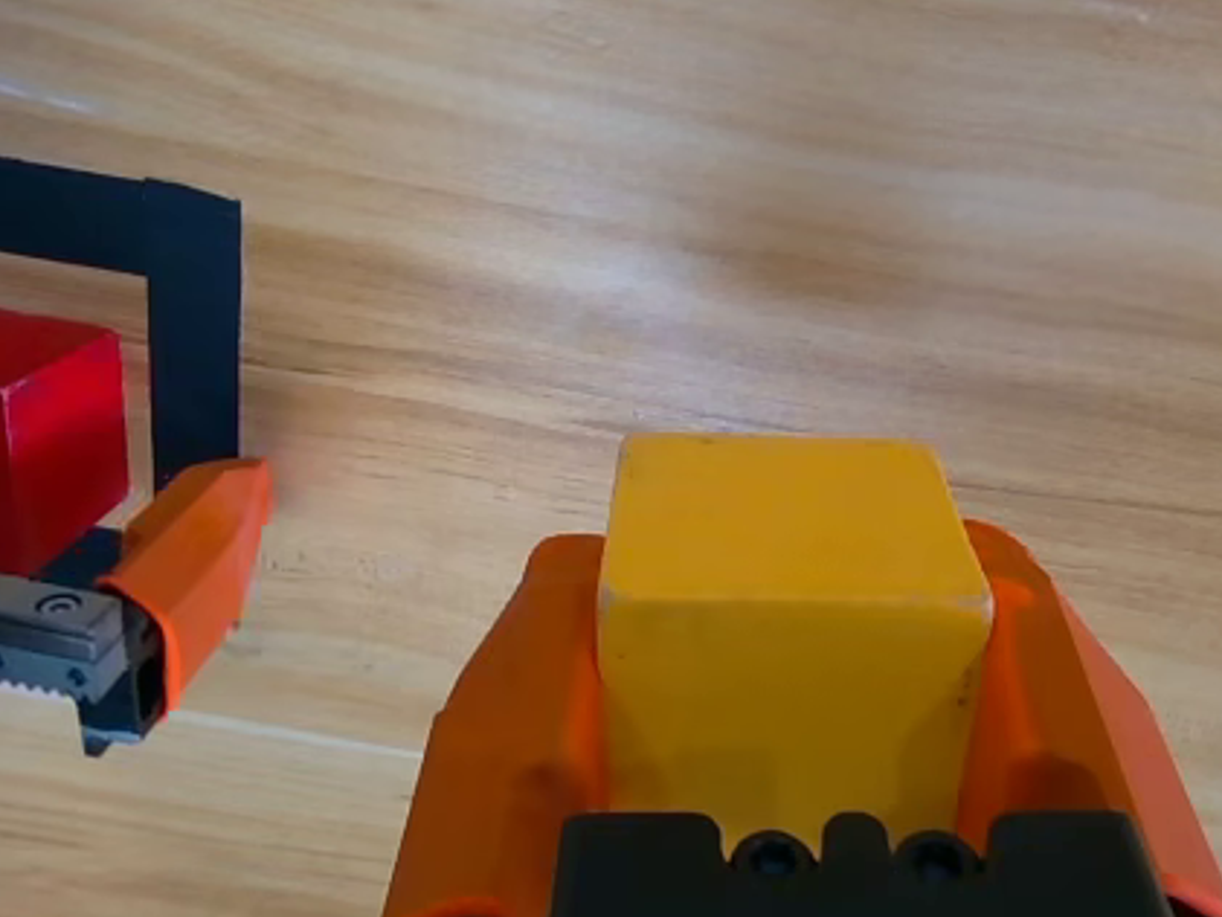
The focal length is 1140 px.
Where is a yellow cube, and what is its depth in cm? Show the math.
Location: (793, 616)
Edge pixels: (599, 639), (985, 639)
Span in pixels = 985 - 599 = 386 px
Physical span: about 4.0 cm
Distance from the camera = focal length * physical span / span in pixels = 1140 * 4.0 / 386 = 11.8 cm
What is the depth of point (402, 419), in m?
0.25
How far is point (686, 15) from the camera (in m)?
0.21
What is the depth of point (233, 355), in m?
0.24
